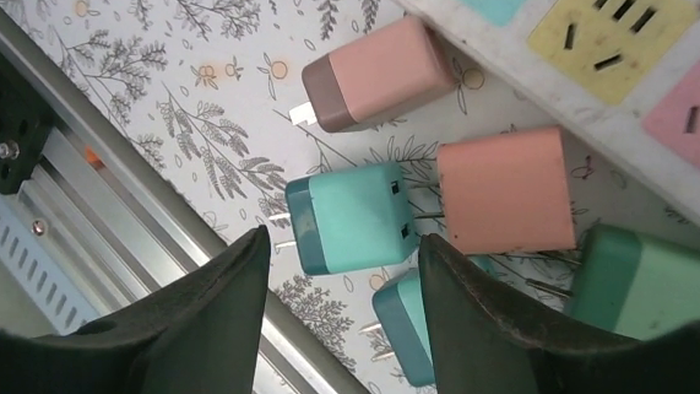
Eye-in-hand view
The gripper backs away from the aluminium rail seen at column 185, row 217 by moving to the right.
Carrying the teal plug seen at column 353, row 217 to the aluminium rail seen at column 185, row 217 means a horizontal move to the left in the frame.
